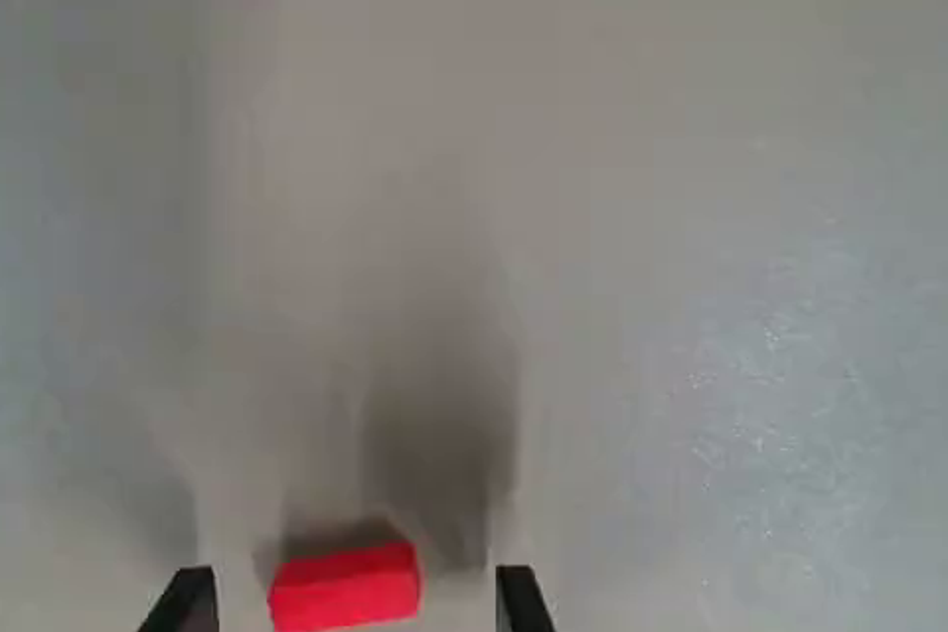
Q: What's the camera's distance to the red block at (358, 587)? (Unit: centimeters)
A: 16.2
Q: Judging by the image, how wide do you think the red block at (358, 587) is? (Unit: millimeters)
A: 15
